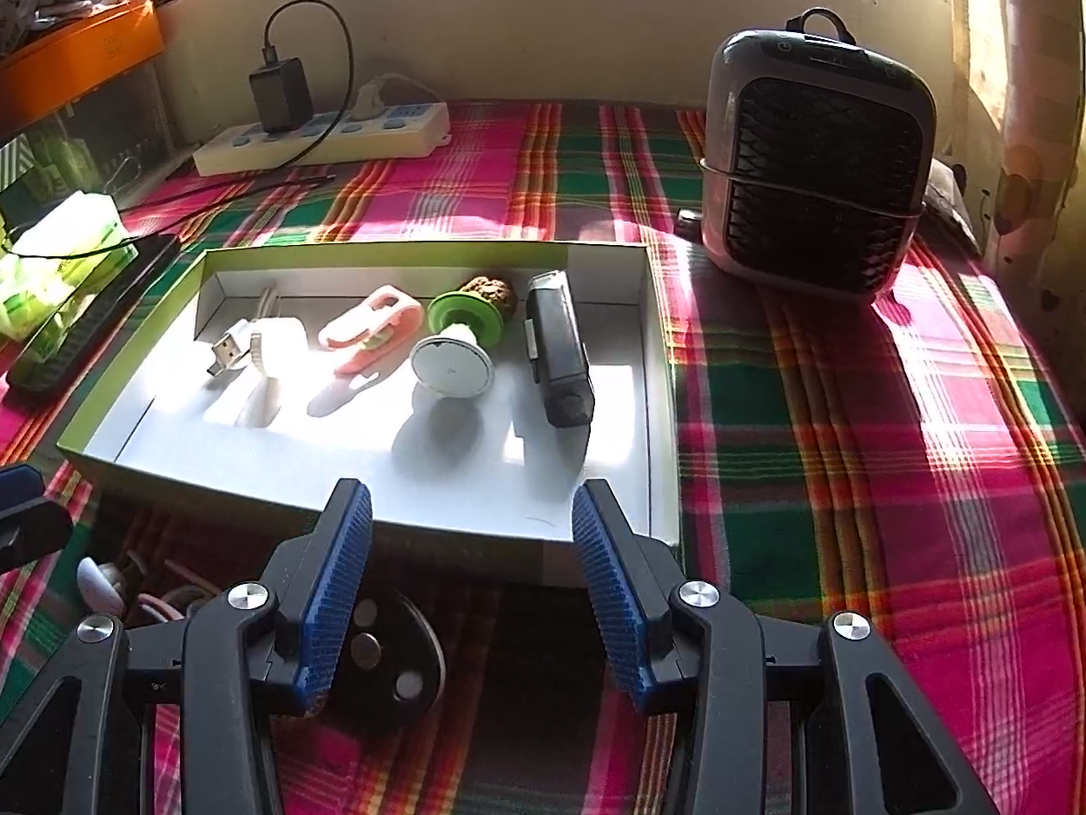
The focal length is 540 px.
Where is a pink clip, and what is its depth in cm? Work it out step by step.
Pixel: (386, 318)
Endpoints: (342, 348), (414, 299)
Span in the image = √((414 − 342)² + (348 − 299)²) = 87 px
True span ≈ 4.0 cm
Distance = focal length × true span ÷ span in the image = 540 × 4.0 ÷ 87 = 24.8 cm
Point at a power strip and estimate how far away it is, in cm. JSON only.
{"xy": [410, 129], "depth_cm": 40.5}
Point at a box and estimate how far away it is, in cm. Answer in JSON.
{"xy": [473, 482], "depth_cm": 19.4}
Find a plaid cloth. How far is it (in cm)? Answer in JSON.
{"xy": [893, 463], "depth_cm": 16.8}
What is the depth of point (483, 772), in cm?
12.0
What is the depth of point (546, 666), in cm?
14.3
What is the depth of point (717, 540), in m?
0.163
